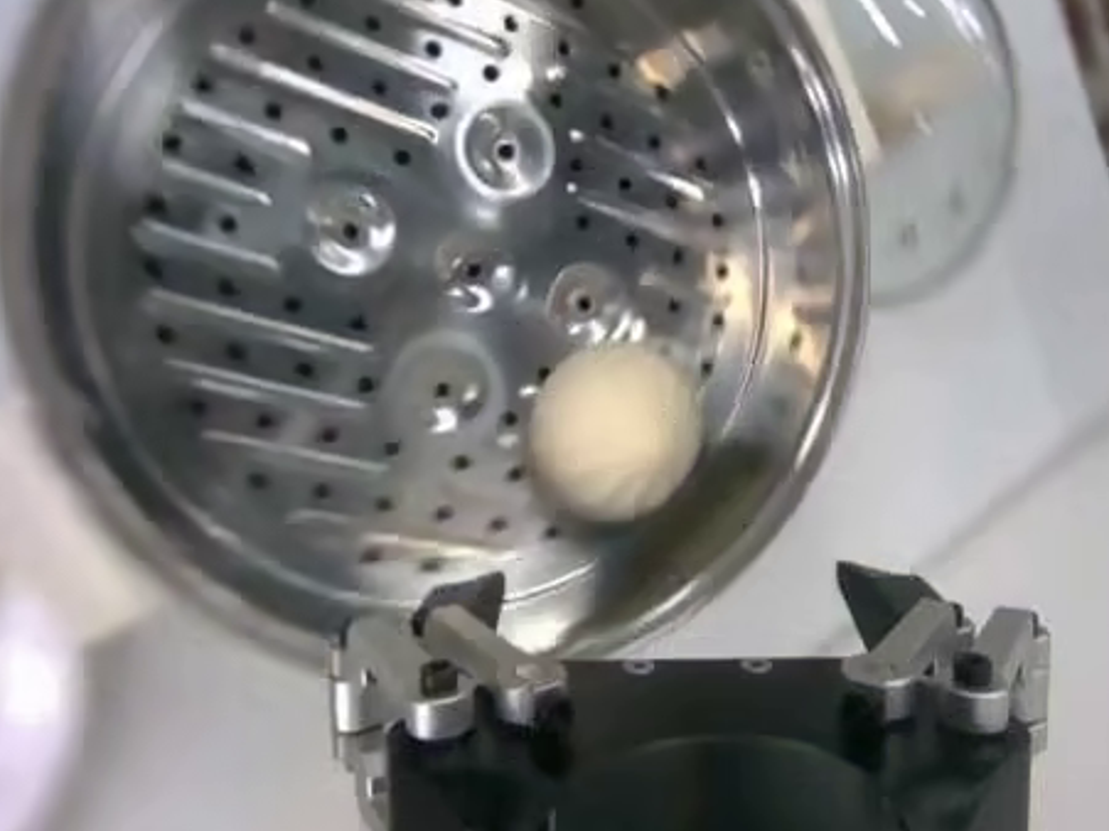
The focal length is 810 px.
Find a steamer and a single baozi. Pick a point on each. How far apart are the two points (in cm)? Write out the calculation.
Steamer: pixel (438, 301), depth ≈ 33.2 cm
Single baozi: pixel (615, 429), depth ≈ 32.8 cm
Offset across the image ≈ 9.0 cm
Depth offset = 33.2 − 32.8 = 0.4 cm
Distance = √(offset across the image² + depth offset²) = √(9.0² + 0.4²) = 9.0 cm
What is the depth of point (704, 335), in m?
0.373
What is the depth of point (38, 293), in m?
0.226
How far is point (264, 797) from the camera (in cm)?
45.7
